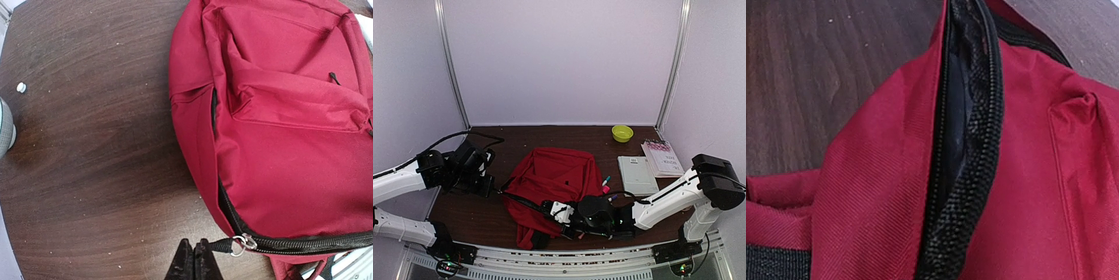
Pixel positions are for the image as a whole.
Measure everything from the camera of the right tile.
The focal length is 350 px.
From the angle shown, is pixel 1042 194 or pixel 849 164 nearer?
pixel 849 164

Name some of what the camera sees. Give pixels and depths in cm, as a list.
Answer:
- zipper [965, 123]: 10.5 cm

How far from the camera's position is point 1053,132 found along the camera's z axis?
24.7 centimetres

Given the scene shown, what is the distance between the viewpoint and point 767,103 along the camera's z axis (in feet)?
0.812

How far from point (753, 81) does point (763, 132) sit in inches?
2.23

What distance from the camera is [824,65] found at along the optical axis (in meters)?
0.289

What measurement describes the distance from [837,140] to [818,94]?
0.119 meters

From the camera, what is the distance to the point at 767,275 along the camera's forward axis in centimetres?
12.7

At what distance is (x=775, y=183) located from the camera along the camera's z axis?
0.185 meters

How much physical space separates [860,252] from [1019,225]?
100mm

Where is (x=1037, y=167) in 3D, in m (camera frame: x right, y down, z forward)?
(0.069, 0.019, 0.219)

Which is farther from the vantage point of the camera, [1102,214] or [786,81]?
[786,81]

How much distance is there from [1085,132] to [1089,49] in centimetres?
26.4

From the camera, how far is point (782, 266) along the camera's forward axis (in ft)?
0.429

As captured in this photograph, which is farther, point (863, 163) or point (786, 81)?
point (786, 81)

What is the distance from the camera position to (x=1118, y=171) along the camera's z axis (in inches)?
8.16

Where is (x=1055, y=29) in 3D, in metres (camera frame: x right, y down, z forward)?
(0.178, -0.156, 0.458)

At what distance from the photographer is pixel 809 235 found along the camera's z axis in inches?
5.41
